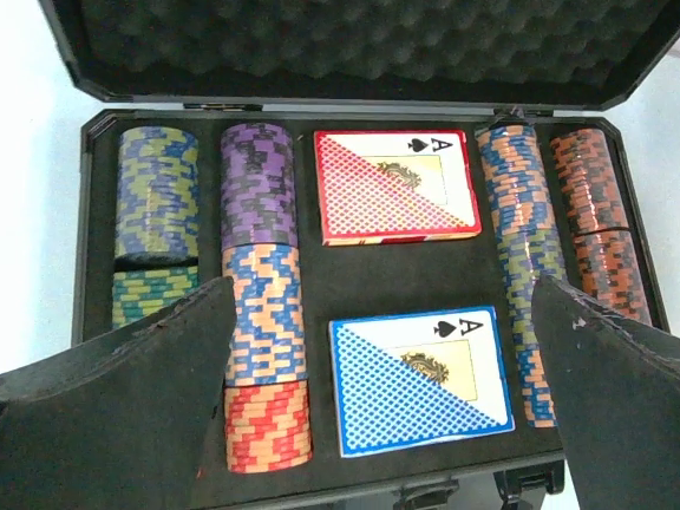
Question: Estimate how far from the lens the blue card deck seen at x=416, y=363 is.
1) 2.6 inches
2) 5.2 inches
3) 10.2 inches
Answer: 3

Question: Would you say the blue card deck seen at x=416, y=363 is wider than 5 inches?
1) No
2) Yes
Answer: 1

